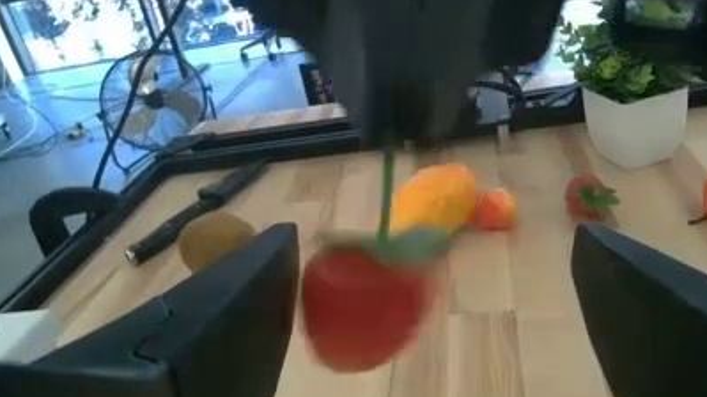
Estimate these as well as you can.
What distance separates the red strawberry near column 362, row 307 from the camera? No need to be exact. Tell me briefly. Close to 10 cm.
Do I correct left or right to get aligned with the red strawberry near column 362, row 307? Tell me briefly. Hmm, left.
